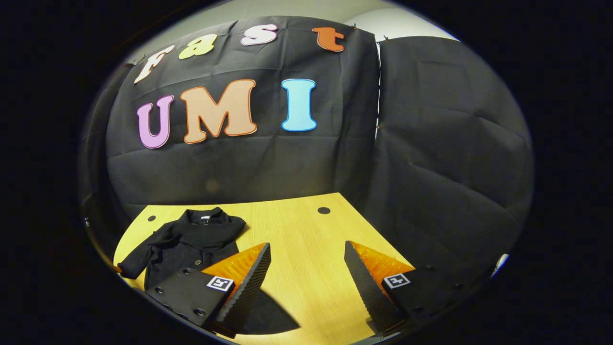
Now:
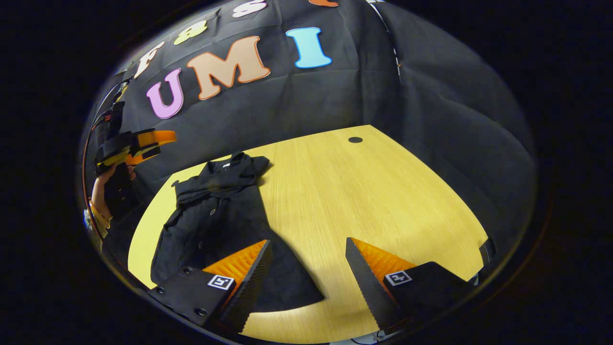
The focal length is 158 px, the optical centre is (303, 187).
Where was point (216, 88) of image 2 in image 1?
[202, 134]
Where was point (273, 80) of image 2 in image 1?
[258, 139]
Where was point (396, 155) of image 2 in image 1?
[357, 227]
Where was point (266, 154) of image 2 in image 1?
[242, 215]
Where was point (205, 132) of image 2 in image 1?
[186, 176]
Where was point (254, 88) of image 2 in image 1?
[238, 144]
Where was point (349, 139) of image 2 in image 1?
[319, 209]
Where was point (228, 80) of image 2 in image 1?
[215, 128]
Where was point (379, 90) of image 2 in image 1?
[353, 157]
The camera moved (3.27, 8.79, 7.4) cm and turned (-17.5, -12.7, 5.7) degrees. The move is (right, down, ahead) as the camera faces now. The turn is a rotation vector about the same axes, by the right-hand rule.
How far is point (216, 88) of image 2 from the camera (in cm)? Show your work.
Same point in image 1: (202, 134)
Lens distortion: too large to triangulate
Depth by eye ≈ 47.2 cm
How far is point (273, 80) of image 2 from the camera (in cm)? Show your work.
Same point in image 1: (258, 139)
Lens distortion: too large to triangulate
Depth by eye ≈ 50.0 cm
